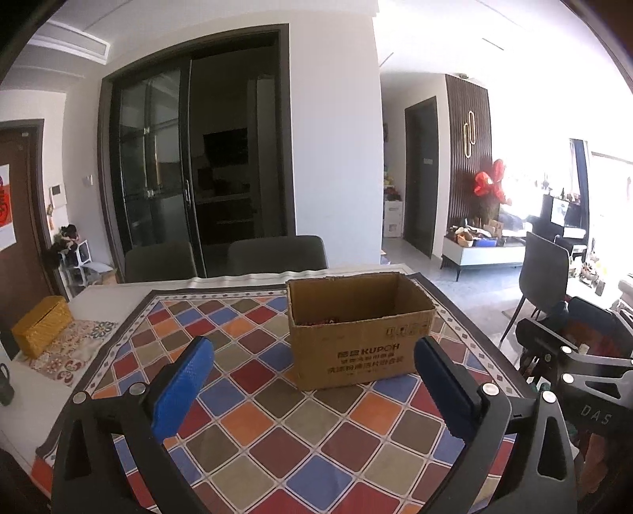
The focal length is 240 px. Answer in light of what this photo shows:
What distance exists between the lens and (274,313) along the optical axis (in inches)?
24.94

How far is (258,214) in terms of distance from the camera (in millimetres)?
1780

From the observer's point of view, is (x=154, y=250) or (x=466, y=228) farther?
(x=466, y=228)

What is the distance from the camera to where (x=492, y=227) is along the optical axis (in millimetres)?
2236

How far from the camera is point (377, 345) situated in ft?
1.181

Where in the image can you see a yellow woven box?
(41, 324)

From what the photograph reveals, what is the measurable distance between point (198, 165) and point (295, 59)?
72.89 inches

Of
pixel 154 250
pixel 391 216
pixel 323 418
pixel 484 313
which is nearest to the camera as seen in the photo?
pixel 323 418

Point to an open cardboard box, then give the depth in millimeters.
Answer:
(356, 336), 346 millimeters

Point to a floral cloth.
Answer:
(73,350)

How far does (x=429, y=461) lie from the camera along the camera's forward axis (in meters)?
0.238

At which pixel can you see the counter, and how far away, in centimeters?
[118, 291], 75.2 centimeters

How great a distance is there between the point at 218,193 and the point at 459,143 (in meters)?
2.856

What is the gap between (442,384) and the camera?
81mm

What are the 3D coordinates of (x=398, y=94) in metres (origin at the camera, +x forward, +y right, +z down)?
(2.847, 1.290, -2.660)

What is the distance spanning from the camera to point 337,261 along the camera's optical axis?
5.612 ft

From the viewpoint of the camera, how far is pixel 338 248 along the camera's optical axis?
1676 mm

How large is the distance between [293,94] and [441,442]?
1702mm

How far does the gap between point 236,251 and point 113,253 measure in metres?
1.510

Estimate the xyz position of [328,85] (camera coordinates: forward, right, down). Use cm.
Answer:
(123.2, 9.6, -117.4)

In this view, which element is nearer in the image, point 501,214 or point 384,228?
point 501,214
